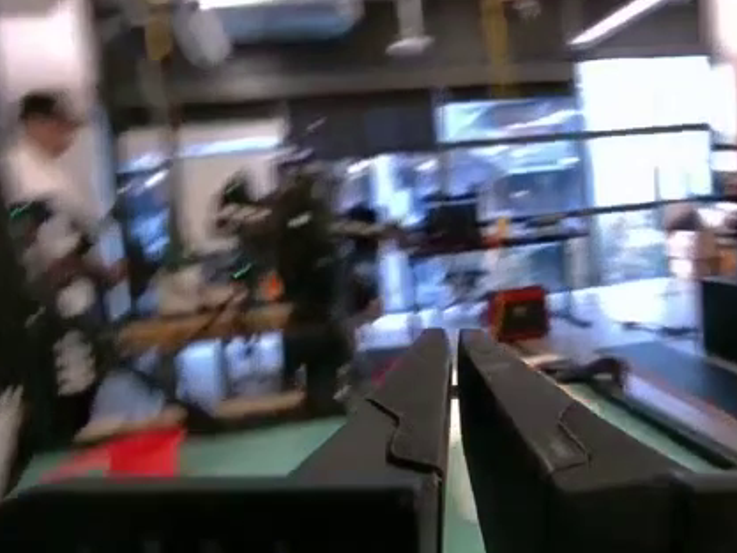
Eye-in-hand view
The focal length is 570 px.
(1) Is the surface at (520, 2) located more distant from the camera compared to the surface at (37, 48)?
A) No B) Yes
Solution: B
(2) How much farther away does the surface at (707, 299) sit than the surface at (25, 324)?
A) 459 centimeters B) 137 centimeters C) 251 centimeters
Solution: C
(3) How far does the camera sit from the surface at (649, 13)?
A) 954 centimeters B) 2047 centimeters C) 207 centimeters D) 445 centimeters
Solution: D
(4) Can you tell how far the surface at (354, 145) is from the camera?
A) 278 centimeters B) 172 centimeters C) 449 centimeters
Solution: C
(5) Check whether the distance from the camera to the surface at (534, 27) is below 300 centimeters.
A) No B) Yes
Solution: A
